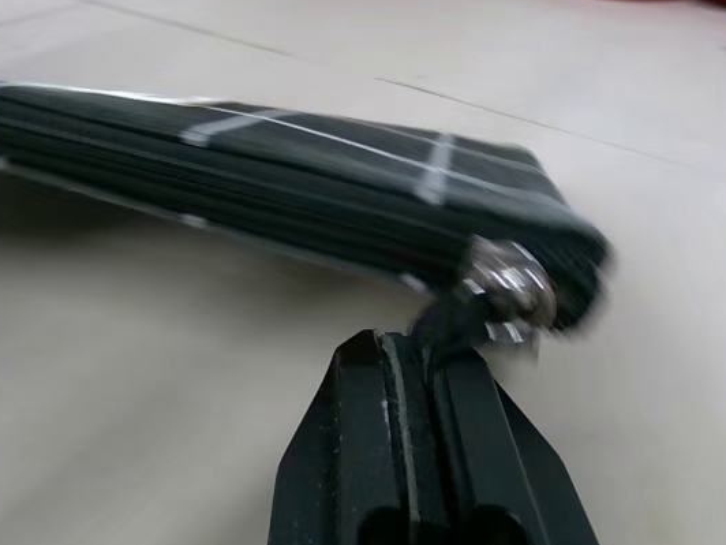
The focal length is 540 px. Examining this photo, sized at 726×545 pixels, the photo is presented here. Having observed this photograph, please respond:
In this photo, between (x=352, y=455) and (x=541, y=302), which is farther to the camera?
(x=541, y=302)

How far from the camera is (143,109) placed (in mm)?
110

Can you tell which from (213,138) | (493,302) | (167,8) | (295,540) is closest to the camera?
(295,540)

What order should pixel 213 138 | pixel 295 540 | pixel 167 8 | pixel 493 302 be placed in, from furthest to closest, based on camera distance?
pixel 167 8
pixel 213 138
pixel 493 302
pixel 295 540

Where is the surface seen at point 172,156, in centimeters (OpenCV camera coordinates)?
(-3.5, -2.2, 10.0)

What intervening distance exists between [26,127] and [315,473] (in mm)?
96

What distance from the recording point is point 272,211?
9.5cm

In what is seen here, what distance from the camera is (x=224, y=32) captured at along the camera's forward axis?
305 mm

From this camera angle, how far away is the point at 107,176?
0.105 meters

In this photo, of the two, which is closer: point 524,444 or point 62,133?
point 524,444

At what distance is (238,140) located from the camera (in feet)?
0.330

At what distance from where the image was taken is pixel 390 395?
70 millimetres

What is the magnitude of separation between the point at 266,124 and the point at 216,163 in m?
0.020

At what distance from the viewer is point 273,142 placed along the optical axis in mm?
102

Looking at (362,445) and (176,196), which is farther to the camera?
(176,196)

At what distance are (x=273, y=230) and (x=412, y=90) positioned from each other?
7.25 inches

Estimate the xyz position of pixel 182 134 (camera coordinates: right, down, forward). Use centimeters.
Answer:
(-3.4, -2.6, 10.0)

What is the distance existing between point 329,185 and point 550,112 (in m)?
0.189

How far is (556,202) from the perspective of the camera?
102 millimetres

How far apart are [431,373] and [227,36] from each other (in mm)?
282

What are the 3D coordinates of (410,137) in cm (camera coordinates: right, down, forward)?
(1.1, -3.1, 12.7)

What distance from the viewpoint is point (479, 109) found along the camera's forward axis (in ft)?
0.815
